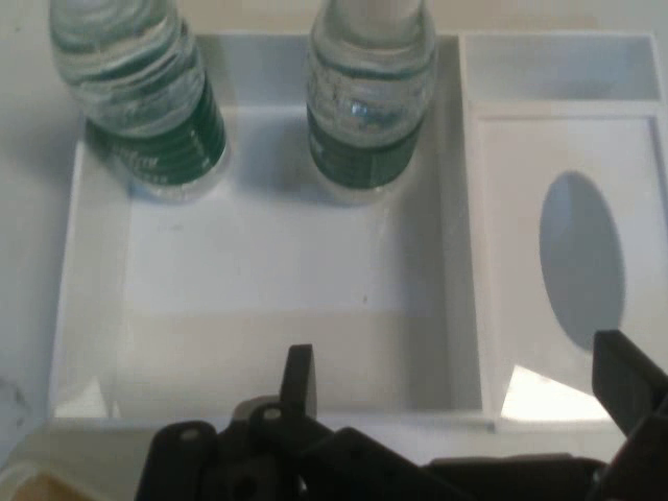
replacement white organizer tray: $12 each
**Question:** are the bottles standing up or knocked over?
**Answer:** Both bottles are standing upright.

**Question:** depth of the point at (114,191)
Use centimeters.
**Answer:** About 35.4 cm.

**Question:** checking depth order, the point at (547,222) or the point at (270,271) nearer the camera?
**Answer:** The point at (547,222).

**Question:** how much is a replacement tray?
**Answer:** $12 each

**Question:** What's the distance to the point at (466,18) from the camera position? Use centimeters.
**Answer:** About 43.1 cm.

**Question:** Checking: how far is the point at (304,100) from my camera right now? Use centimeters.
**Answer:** About 40.0 cm.

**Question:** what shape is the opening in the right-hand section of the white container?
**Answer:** It's an oval.

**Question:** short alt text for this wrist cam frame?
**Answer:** Bottles in a white divided tray

